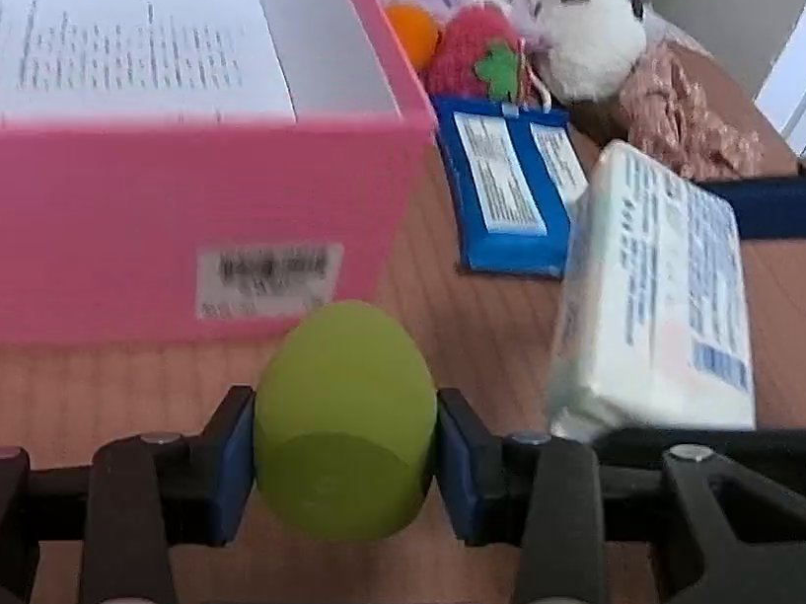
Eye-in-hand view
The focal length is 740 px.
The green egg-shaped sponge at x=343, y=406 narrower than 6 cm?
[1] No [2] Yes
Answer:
2
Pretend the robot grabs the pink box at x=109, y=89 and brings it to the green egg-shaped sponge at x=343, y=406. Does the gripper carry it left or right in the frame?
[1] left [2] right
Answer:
2
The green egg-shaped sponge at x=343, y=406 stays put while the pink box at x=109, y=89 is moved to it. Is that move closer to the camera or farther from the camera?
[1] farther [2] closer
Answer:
2
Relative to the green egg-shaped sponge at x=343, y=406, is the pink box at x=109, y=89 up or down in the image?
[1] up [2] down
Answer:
1
